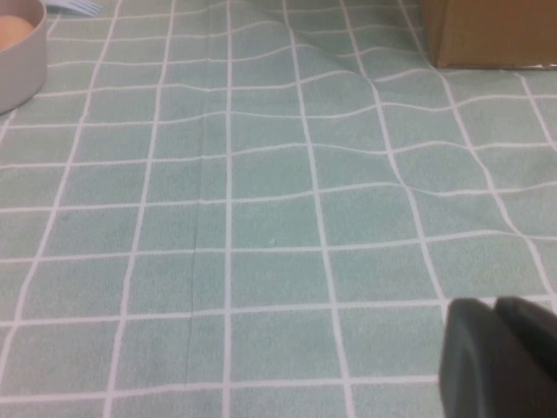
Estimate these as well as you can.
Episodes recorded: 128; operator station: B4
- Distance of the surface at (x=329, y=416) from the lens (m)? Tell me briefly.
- 0.233 m.
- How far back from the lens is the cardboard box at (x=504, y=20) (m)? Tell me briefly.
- 0.404 m from the camera.
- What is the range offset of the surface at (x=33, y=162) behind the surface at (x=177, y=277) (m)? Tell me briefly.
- Something like 0.075 m.
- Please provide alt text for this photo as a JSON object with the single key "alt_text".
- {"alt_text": "A green cloth with a white grid pattern, with a brown box at the upper right, part of a round container at the upper left and a dark gripper at the lower right."}
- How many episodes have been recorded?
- A total of 128 episodes have been recorded.
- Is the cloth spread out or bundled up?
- The cloth is spread out, with some slight ripples.
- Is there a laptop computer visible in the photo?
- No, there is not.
